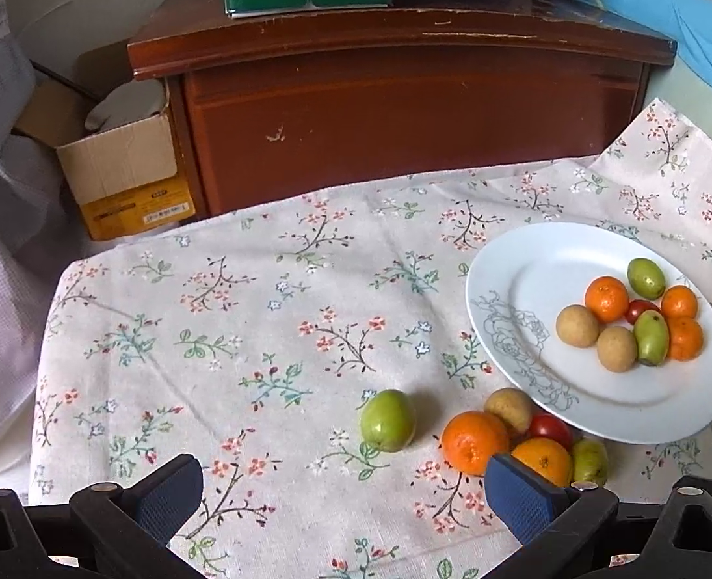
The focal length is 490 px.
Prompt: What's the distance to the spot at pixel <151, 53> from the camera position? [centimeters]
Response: The spot at pixel <151, 53> sits about 28.5 centimeters away.

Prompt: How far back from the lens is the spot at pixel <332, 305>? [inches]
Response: It's about 13.0 inches away.

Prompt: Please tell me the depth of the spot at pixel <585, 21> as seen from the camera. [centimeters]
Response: Around 35.2 centimeters.

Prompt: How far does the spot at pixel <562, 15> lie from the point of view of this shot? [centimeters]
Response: That's 35.5 centimeters.

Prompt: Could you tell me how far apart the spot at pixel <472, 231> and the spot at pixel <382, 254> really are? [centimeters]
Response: ~8.0 centimeters

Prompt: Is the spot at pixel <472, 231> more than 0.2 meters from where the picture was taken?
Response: Yes

